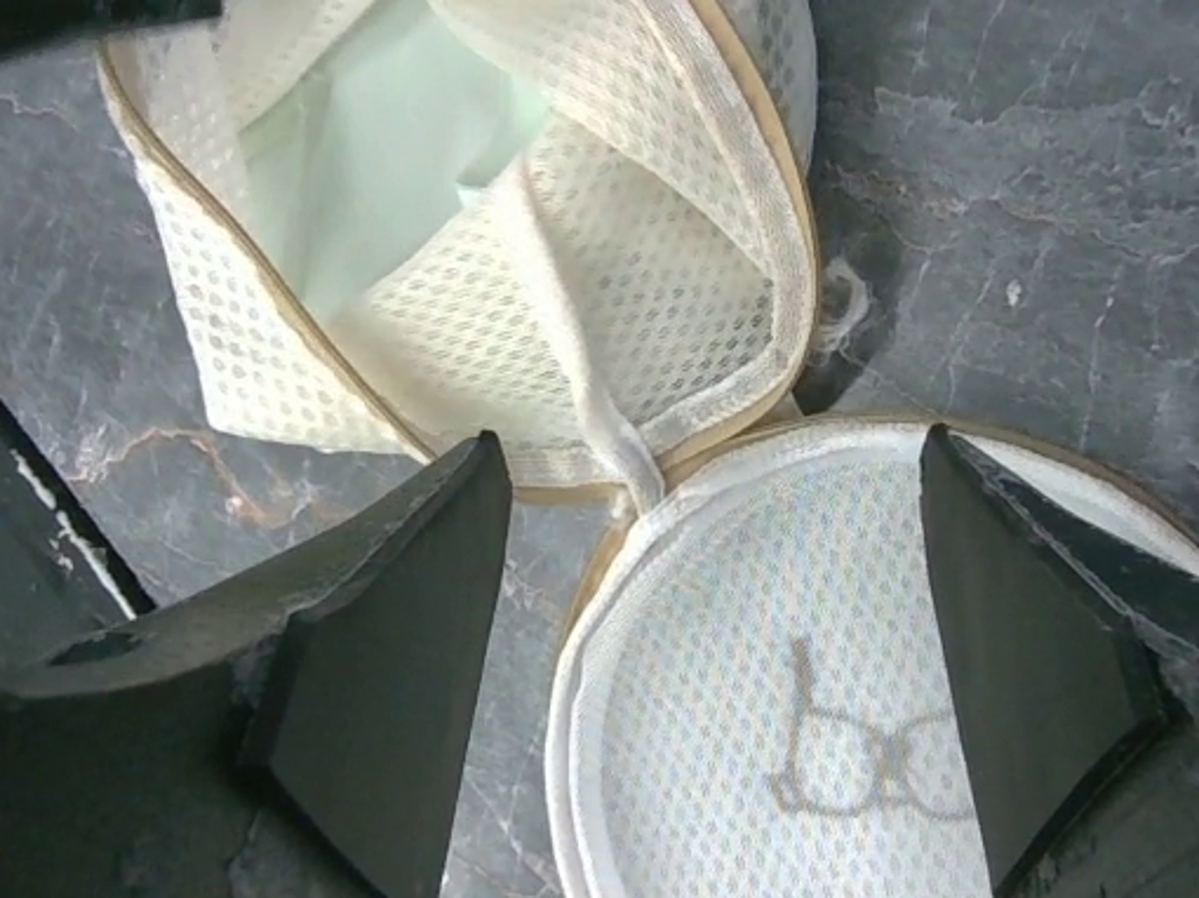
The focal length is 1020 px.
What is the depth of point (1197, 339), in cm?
21.4
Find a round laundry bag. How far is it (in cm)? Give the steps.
Location: (469, 139)
Edges: (124, 138), (802, 169)
Span in the image = √((802 − 124)² + (169 − 138)²) = 679 px
Physical span ≈ 15.0 cm
Depth = focal length × physical span ÷ span in the image = 1020 × 15.0 ÷ 679 = 22.5 cm
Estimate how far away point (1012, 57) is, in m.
0.236
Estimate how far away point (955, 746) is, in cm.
22.1
